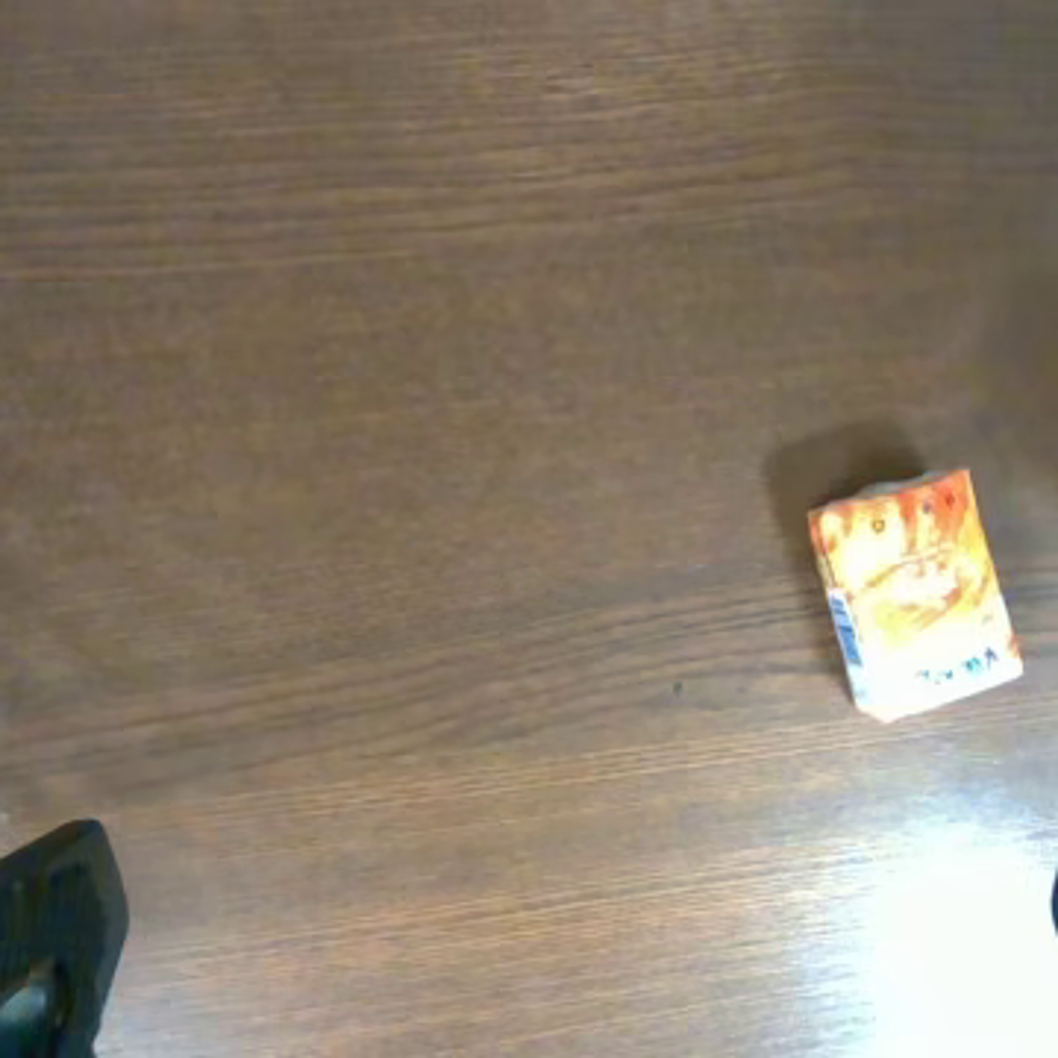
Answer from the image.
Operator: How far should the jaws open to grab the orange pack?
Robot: About 2.2 in
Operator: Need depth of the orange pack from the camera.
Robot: About 12.4 in
